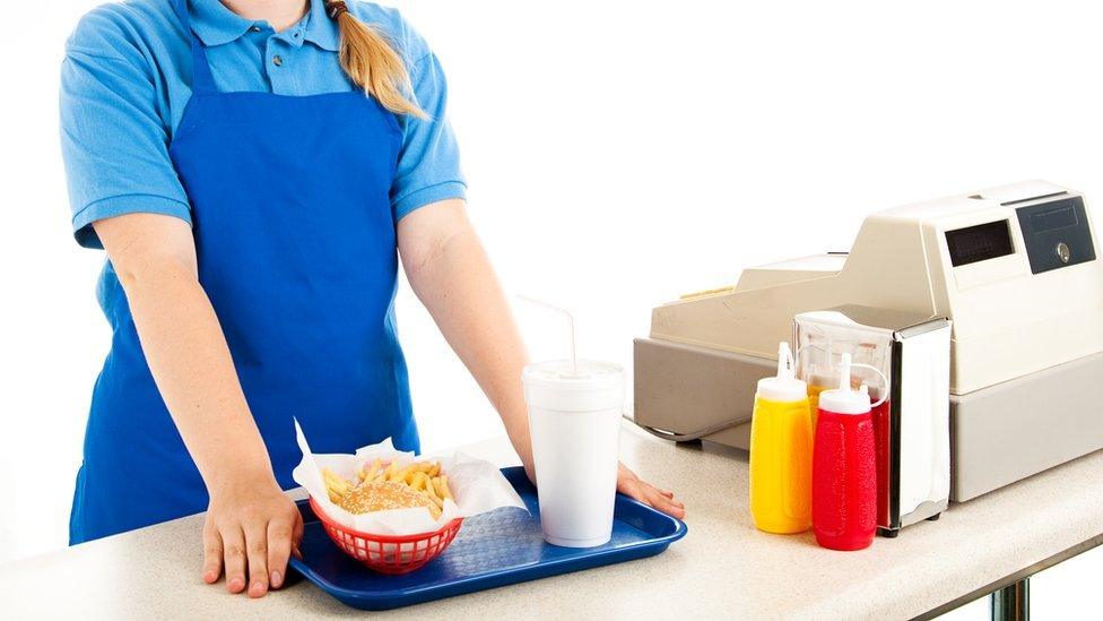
Input: Which one is physically bigger: the napkin dispenser, or the red ketchup bottle at (845, 467)? Format: JSON
Output: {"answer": "napkin dispenser"}
Input: Give me the width of the red ketchup bottle at (845, 467), please. Answer in feet. Format: JSON
Output: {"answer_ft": 0.2}
Input: What's the depth of the yellow mustard bottle at (780, 451) in this frame? Answer in feet. Format: JSON
Output: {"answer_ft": 5.6}
Input: Depth to the blue plastic tray, please. Answer in feet. Format: JSON
Output: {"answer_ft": 5.5}
Input: Determine whether the yellow mustard bottle at (780, 451) is wider than 0.1 ft. Format: JSON
Output: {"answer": true}
